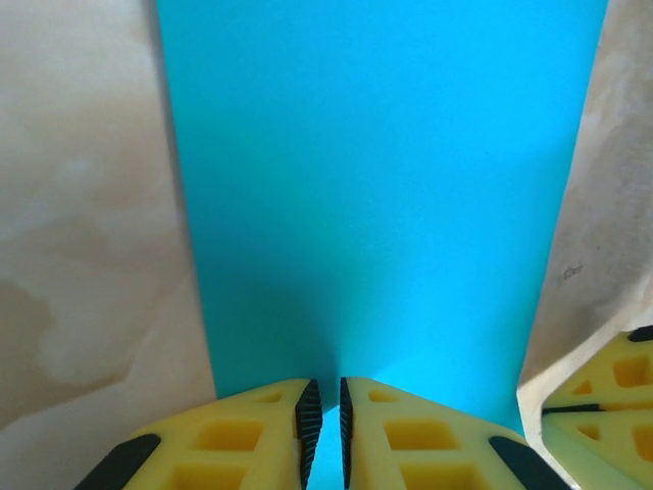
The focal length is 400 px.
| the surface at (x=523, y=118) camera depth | 10.3 cm |
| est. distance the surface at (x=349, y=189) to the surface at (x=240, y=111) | 2.7 cm |
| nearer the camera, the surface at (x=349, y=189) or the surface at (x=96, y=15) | the surface at (x=96, y=15) |
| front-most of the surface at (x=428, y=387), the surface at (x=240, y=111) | the surface at (x=240, y=111) |
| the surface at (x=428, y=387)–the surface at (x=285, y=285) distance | 6.0 cm |
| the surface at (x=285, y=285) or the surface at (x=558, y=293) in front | the surface at (x=285, y=285) |
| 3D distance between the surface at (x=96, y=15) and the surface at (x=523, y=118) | 9.7 cm |
